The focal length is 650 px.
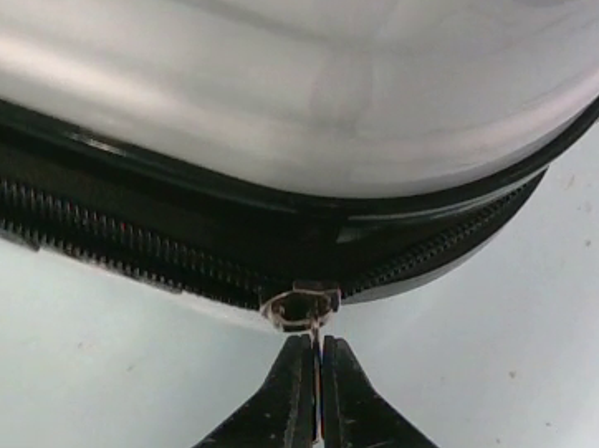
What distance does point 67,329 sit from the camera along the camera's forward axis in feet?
0.82

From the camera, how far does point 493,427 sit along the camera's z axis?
250mm

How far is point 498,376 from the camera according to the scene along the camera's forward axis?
0.840 ft

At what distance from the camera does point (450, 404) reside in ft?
0.82

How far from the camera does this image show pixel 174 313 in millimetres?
254

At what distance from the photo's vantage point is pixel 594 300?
26.9 cm

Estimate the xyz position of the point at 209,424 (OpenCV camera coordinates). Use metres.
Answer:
(-0.033, 0.075, 0.242)

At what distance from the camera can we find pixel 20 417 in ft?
0.78

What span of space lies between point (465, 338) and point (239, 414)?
0.587ft

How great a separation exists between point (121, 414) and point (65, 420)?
2.0 centimetres

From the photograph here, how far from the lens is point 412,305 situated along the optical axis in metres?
0.26

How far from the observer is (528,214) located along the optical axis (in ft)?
0.92

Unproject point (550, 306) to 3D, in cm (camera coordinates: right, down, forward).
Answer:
(10.5, 3.4, 26.7)

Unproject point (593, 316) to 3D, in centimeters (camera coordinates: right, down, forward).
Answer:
(12.4, 3.8, 26.7)
